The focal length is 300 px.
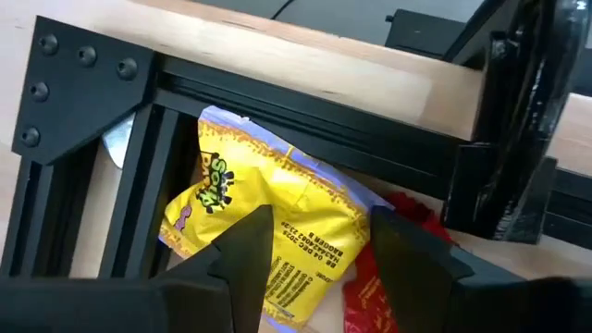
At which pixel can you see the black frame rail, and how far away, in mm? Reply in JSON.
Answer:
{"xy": [305, 110], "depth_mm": 100}

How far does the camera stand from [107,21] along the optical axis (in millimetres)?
122

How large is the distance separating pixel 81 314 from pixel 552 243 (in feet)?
0.42

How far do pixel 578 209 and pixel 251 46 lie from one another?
11.9 centimetres

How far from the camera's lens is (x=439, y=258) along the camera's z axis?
67 mm

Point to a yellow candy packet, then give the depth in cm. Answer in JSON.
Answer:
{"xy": [292, 203], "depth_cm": 10.4}

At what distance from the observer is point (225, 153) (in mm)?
108

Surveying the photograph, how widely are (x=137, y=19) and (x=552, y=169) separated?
151 millimetres

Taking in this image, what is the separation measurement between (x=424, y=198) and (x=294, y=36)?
7.5 centimetres

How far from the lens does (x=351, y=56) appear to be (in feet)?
0.34

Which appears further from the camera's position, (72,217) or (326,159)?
(72,217)

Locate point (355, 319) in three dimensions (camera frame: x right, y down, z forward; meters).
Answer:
(0.021, 0.055, 0.108)

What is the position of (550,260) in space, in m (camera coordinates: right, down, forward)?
(0.085, 0.031, 0.100)

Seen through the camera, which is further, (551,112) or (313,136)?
(313,136)

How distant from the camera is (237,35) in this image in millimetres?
112

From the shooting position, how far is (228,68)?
0.379ft

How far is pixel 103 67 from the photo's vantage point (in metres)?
0.12

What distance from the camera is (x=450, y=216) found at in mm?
85

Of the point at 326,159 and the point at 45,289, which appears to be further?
the point at 326,159

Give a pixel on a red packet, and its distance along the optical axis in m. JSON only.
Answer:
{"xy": [371, 287], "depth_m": 0.108}
